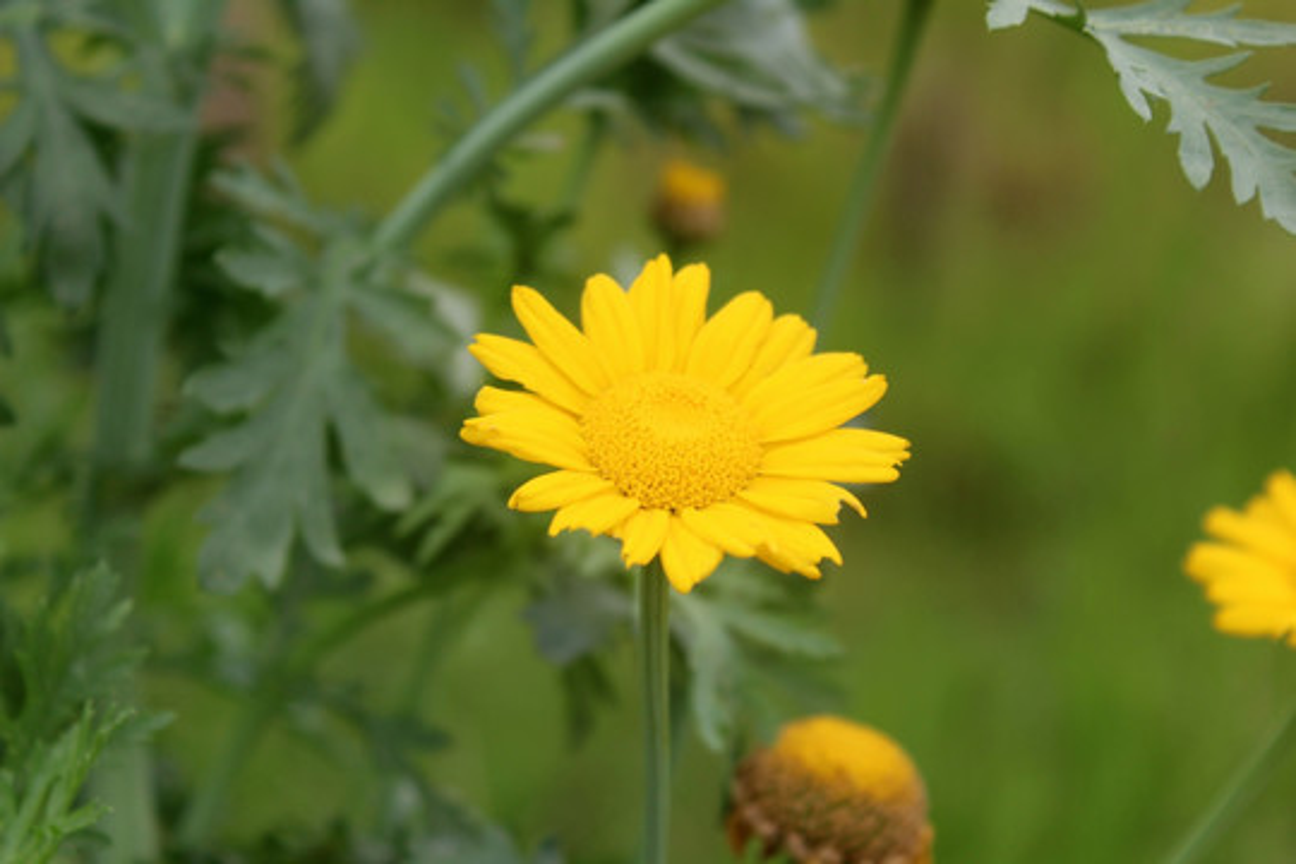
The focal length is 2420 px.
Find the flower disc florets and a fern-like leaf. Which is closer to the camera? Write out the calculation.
Flower disc florets: at (670, 442), depth ~ 25.0 cm
Fern-like leaf: at (301, 394), depth ~ 32.7 cm
Compare the depths: 25.0 < 32.7
Answer: flower disc florets
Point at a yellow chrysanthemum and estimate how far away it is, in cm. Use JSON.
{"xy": [682, 423], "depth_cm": 25.4}
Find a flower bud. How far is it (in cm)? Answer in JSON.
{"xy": [690, 202], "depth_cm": 43.2}
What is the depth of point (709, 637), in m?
0.325
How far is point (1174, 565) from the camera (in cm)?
52.8
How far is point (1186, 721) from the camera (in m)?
0.472
